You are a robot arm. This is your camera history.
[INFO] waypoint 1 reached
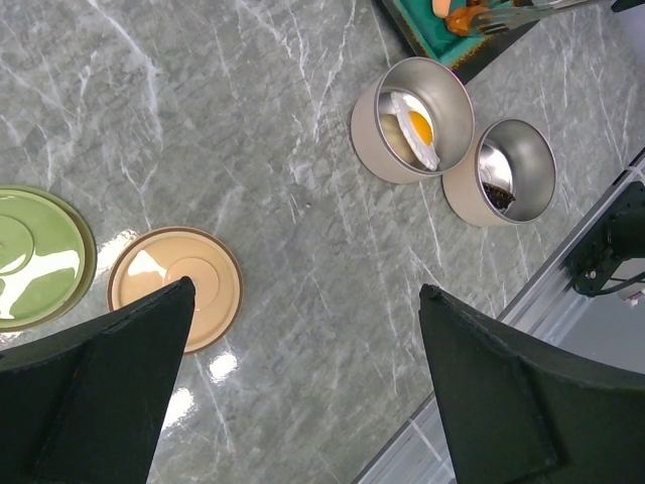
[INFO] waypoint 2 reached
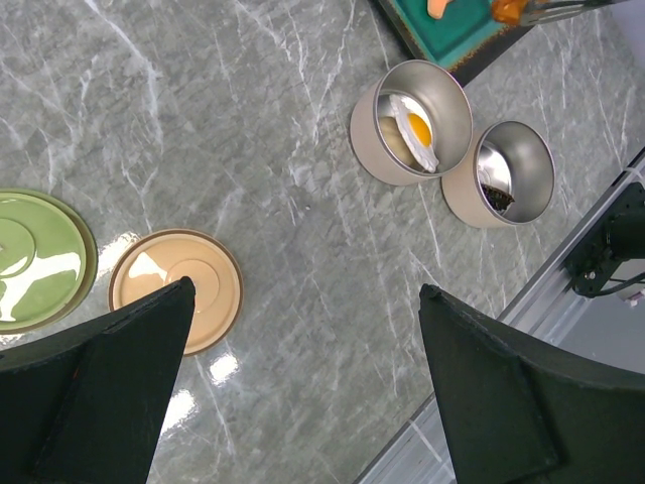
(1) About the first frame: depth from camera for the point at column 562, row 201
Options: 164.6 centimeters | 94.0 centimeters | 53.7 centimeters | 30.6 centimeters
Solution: 53.7 centimeters
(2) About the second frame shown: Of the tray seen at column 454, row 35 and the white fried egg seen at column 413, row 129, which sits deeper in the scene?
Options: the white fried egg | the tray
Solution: the tray
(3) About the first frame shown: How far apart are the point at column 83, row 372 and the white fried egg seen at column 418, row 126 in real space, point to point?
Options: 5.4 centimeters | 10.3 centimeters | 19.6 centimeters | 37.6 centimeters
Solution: 37.6 centimeters
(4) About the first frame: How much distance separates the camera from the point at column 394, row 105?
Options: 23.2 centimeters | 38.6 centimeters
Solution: 38.6 centimeters
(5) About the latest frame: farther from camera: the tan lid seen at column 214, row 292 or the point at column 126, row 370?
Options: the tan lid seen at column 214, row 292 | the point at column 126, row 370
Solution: the tan lid seen at column 214, row 292
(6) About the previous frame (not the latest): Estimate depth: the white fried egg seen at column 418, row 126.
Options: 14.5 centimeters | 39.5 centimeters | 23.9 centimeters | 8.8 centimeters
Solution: 39.5 centimeters
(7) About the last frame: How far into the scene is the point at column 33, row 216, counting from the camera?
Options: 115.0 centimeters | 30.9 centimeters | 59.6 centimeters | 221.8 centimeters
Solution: 30.9 centimeters
